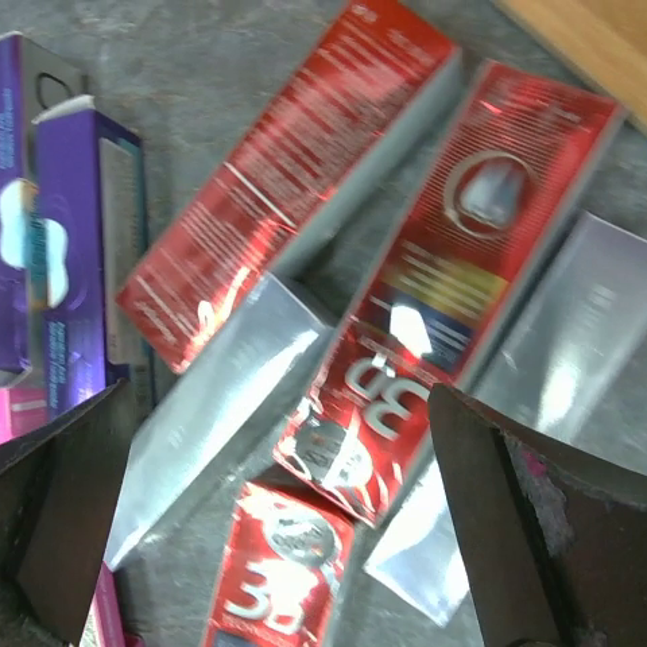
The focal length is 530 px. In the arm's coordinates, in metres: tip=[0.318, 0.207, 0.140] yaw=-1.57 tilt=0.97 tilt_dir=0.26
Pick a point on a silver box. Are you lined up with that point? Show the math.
Silver box: pixel (216, 418)
Going straight down, the gripper lands at: (354, 382)
Gap right in the image ~ -0.064 m
Gap up in the image ~ -0.017 m
Image right, in the arm's axes = (cos(yaw), sin(yaw)) = (cos(-1.57), sin(-1.57)) = (0.001, -1.000)
Image up, in the arm's axes = (-sin(yaw), cos(yaw)) = (1.000, 0.001)
Move = gap right * image right + gap up * image up = -0.064 * (0.001, -1.000) + (-0.017) * (1.000, 0.001) = (-0.017, 0.064) m
Goal = tip + move = (0.318, 0.207) + (-0.017, 0.064) = (0.301, 0.271) m
Distance to move = sqrt((-0.017)**2 + 0.064**2) = 0.066 m
Lined up (within 0.02 m)? 0.066 >= 0.02, so no
